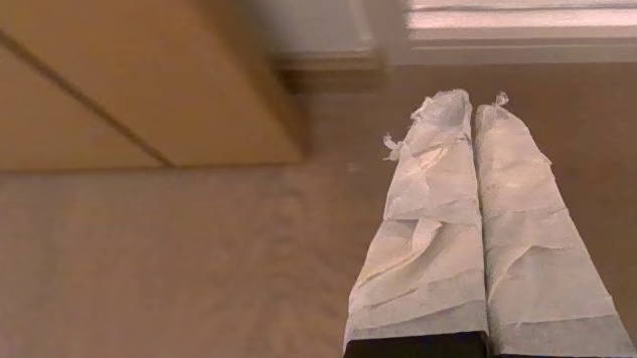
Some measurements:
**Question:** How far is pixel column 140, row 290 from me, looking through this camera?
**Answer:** 29.6 inches.

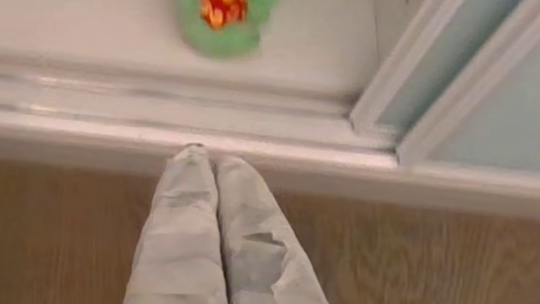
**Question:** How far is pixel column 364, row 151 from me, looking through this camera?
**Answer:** 30.0 inches.

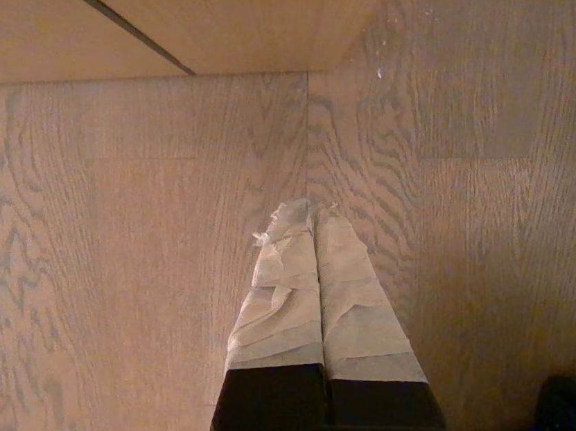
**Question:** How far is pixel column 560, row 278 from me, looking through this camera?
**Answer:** 22.1 inches.

